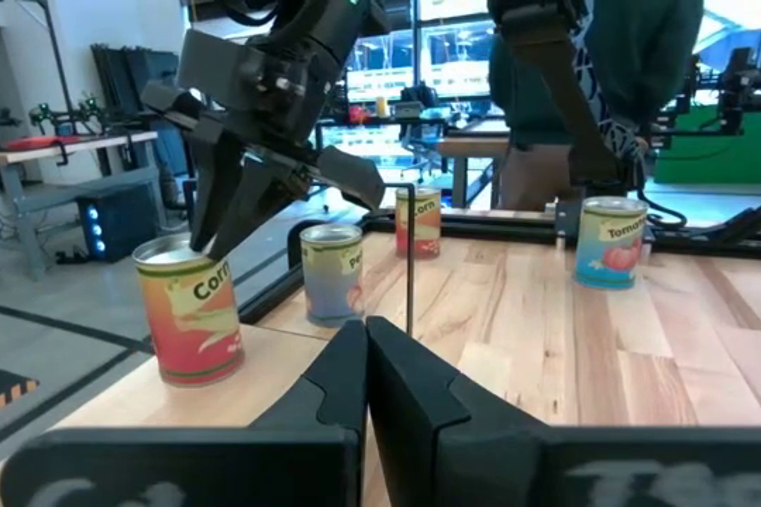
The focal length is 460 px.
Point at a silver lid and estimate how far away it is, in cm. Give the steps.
Pixel: (330, 233)
Edges: (300, 234), (361, 234)
Apparent span = 361 - 300 = 61 px
Physical span ~ 6.7 cm
Depth = focal length * physical span / apparent span = 460 * 6.7 / 61 = 50.5 cm
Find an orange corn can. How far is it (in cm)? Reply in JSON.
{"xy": [426, 203], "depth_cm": 65.0}
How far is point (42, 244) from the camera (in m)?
3.48
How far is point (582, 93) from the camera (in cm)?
52.1
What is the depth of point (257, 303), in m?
0.54
